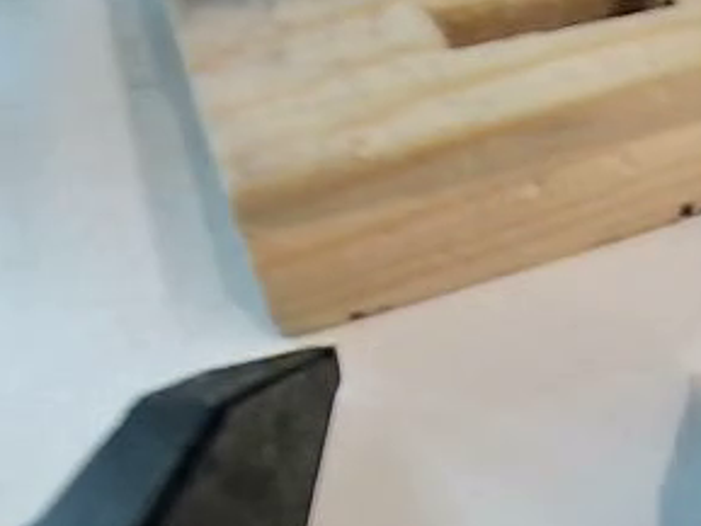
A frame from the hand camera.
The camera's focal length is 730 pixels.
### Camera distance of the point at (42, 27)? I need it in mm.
205

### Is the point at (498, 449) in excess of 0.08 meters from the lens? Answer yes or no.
yes

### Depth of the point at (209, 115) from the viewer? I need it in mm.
119

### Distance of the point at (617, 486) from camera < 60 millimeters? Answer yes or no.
no

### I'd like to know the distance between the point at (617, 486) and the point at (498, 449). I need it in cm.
1.8

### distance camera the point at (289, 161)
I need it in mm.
109

